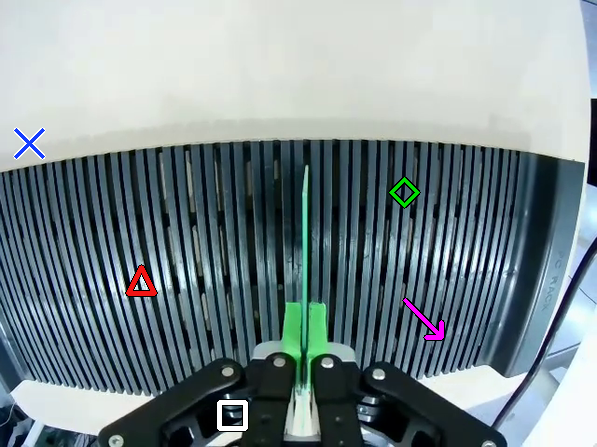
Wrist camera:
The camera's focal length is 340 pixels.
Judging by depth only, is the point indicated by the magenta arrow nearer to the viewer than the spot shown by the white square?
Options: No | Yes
No
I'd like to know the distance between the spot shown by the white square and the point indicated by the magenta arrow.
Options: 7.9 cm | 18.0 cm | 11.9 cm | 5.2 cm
18.0 cm
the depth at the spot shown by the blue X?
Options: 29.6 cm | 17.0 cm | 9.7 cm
17.0 cm
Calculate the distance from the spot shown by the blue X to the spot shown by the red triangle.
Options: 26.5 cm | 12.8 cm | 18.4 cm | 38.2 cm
12.8 cm
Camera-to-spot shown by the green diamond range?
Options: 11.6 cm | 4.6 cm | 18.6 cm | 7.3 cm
18.6 cm
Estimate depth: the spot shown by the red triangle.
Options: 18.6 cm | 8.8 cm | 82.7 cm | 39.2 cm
18.6 cm
